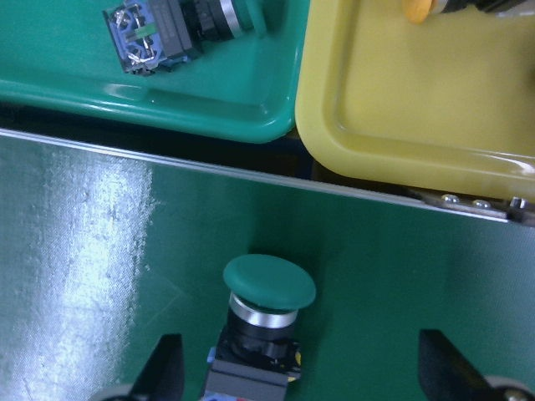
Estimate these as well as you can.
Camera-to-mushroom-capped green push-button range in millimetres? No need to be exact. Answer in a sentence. The depth is 163 millimetres.
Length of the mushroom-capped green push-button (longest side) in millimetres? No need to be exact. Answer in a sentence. My estimate is 41 millimetres.
